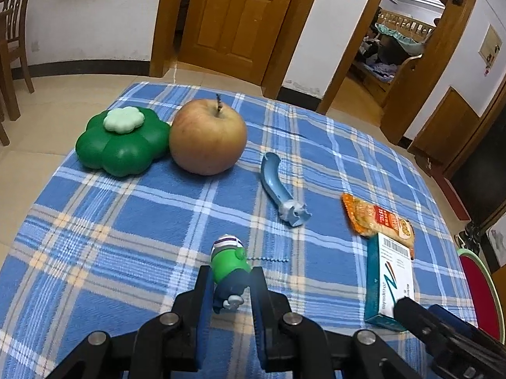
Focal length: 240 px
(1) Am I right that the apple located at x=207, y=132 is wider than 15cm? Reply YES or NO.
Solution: NO
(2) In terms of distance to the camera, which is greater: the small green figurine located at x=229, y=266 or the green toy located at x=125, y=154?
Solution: green toy
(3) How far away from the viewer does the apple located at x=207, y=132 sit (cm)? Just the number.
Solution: 17.9
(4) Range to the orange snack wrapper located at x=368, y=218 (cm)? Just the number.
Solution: 21.5
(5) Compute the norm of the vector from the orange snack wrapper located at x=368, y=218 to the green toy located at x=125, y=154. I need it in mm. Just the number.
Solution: 235
